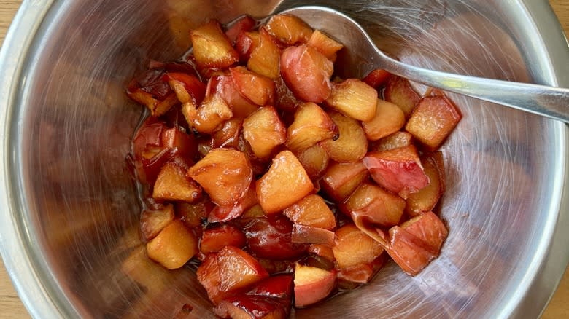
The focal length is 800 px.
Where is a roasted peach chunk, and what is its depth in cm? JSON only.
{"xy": [397, 170], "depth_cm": 34.0}
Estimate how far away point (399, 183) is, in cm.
34.4
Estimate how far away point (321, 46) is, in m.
0.356
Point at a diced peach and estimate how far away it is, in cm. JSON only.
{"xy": [273, 238], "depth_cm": 34.7}
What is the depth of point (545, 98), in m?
0.292
